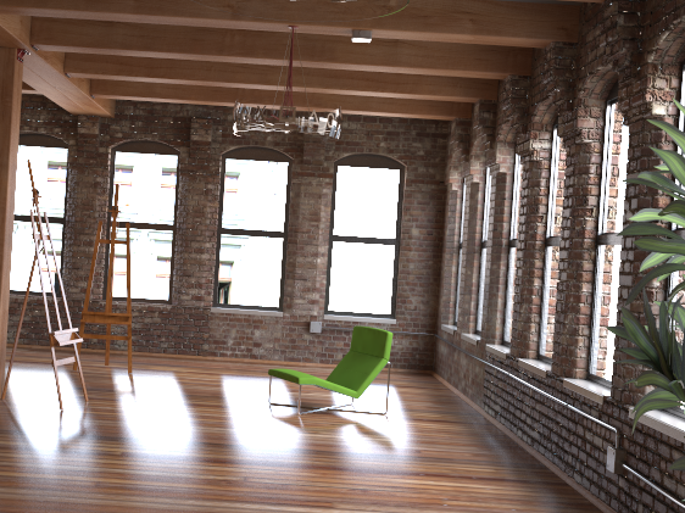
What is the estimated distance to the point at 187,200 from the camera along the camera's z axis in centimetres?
1410

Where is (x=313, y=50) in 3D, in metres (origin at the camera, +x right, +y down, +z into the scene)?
(-0.25, -1.78, 9.35)

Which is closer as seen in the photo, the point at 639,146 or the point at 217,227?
the point at 639,146

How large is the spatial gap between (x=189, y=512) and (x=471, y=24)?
4123 millimetres

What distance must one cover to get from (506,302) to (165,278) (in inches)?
208

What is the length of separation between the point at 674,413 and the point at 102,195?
9.52 metres

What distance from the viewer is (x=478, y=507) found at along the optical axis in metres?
6.56

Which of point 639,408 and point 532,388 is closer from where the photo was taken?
point 639,408

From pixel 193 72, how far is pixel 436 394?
4.44 meters

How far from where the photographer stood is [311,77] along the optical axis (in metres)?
10.8

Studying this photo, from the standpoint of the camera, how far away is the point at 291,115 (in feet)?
24.8

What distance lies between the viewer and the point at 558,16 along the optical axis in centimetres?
798

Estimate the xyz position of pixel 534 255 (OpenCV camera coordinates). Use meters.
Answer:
(1.63, -0.01, 9.36)

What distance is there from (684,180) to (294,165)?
35.5 feet

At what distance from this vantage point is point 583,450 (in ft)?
24.0

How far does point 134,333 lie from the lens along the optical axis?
14060 mm

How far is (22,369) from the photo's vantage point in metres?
11.6

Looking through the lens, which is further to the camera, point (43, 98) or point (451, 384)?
point (43, 98)

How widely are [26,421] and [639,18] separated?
17.6 feet

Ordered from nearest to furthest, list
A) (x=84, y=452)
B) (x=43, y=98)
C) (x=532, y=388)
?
(x=84, y=452)
(x=532, y=388)
(x=43, y=98)

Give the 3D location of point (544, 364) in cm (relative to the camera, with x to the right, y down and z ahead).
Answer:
(163, 88, 887)

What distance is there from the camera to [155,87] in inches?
480

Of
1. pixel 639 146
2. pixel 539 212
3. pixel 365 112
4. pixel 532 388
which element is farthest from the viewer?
pixel 365 112
